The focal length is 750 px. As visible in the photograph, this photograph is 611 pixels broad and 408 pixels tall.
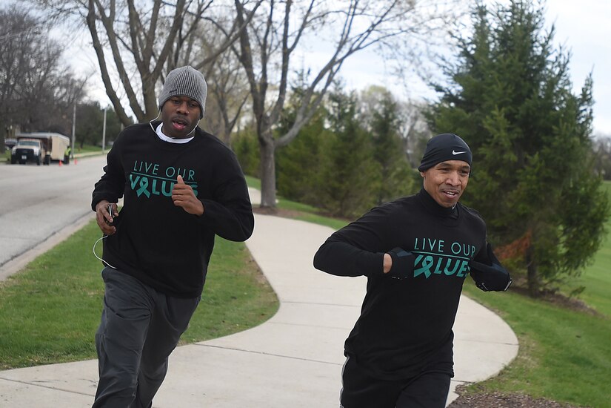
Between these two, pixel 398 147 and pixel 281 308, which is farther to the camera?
pixel 398 147

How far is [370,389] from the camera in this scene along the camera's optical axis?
3346 millimetres

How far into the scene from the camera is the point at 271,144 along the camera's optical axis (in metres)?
23.1

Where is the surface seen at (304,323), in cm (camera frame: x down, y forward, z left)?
(122, 772, 1)

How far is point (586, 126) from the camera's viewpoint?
12.8m

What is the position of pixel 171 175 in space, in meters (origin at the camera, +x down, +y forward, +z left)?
(-0.14, 3.71, 0.66)

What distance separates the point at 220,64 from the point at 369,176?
8.22 metres

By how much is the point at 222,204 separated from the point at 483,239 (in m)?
1.27

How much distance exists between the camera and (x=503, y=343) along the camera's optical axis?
7367 millimetres

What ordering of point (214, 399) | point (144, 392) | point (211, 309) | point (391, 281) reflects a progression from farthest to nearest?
point (211, 309) > point (214, 399) > point (144, 392) > point (391, 281)

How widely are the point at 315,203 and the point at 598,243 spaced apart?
1909cm

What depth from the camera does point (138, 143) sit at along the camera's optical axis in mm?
3834

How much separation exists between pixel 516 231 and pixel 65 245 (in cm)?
775

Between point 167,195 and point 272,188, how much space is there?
1961cm

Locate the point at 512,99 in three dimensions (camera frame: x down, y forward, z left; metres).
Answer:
(-1.85, 13.42, -3.67)

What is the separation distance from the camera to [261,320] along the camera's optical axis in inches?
309

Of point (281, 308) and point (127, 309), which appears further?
point (281, 308)

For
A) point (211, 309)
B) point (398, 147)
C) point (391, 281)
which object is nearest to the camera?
point (391, 281)

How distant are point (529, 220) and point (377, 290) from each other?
1053 cm

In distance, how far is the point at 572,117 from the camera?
41.1 feet

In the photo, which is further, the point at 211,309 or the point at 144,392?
the point at 211,309

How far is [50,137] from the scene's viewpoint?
50875 millimetres

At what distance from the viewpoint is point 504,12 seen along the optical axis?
13906mm
